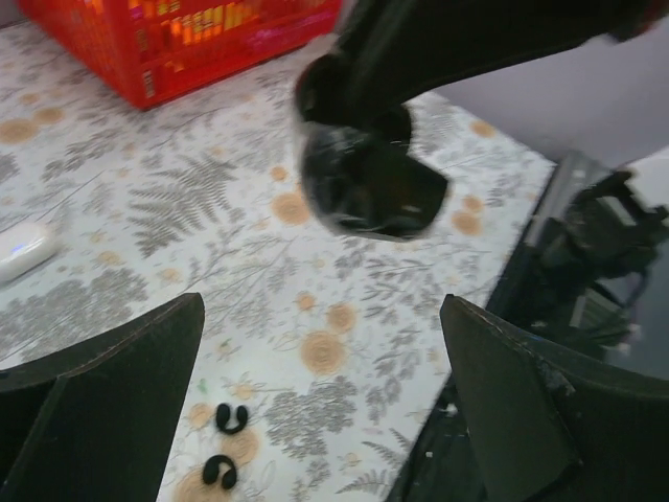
How far am I from the black earbud located at (212,465), measured at the fingertips, in centimeters? Answer in a sentence. The distance from the fingertips to the black earbud located at (212,465) is 22.1 cm.
